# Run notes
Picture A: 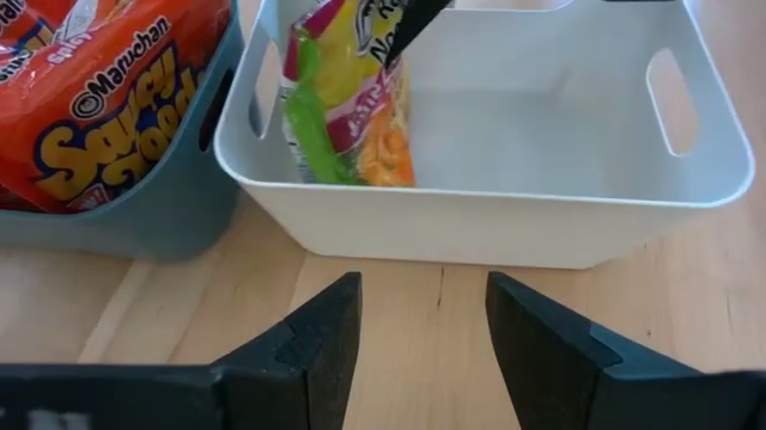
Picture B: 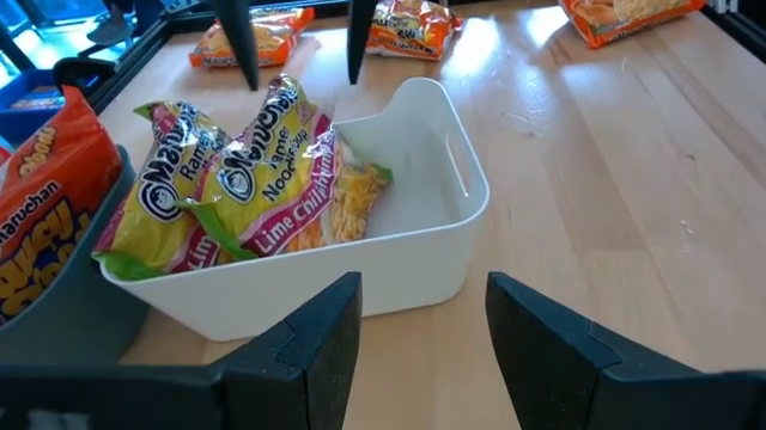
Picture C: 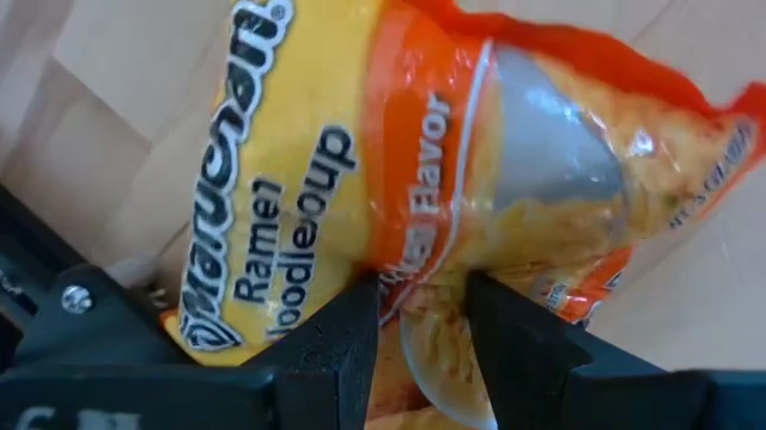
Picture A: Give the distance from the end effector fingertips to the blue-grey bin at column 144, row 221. 12.1 cm
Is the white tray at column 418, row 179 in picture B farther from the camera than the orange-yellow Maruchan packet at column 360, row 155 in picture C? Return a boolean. true
